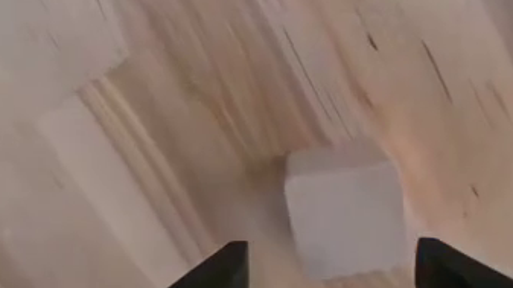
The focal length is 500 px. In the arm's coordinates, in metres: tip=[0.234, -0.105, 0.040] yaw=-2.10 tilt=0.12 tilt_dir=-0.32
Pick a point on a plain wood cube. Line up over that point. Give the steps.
Plain wood cube: at (344, 209)
Going straight down, the gripper lands at: (334, 231)
Offset right in the picture ~ 0.002 m
Offset up in the picture ~ 0.006 m
Picture right, in the arm's axes = (cos(yaw), sin(yaw)) = (cos(-2.10), sin(-2.10)) = (-0.505, -0.863)
Picture up, in the arm's axes = (-sin(yaw), cos(yaw)) = (0.863, -0.505)
Move = offset right * picture right + offset up * picture up = 0.002 * (-0.505, -0.863) + 0.006 * (0.863, -0.505) = (0.004, -0.005) m
Target = tip + move = (0.234, -0.105) + (0.004, -0.005) = (0.238, -0.110) m
Distance to move = sqrt(0.004**2 + (-0.005)**2) = 0.006 m
Lined up to begin with (within 0.02 m)? 0.006 < 0.02, so yes
